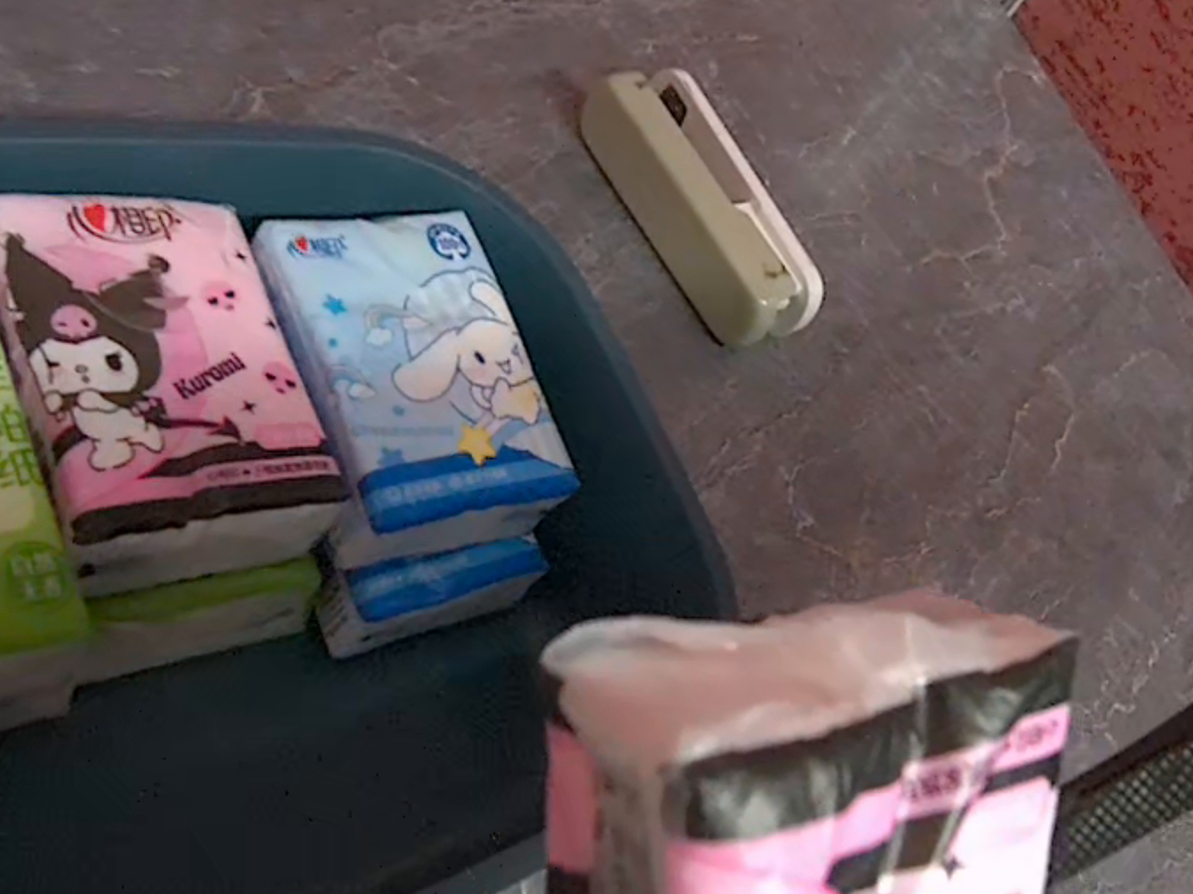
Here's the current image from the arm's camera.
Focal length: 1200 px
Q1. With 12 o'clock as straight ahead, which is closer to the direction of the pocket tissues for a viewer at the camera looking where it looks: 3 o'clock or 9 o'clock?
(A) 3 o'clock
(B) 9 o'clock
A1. B

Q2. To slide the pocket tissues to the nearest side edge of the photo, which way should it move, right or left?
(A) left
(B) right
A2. A

